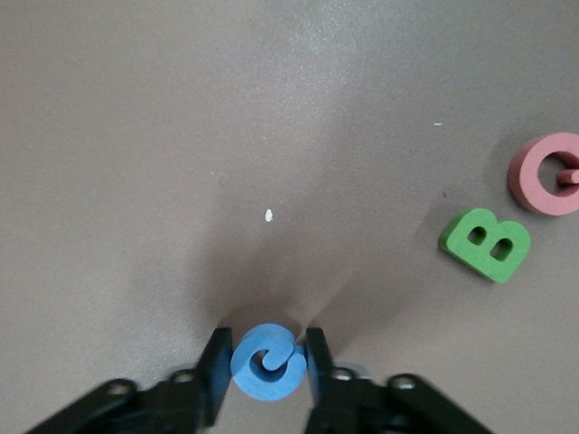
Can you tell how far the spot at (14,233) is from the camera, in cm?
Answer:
15 cm
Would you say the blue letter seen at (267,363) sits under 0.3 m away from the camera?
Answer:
yes
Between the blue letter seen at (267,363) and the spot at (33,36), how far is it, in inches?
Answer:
7 in
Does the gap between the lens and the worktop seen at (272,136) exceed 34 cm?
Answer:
no
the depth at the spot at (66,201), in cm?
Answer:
15 cm
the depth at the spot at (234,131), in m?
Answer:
0.15 m
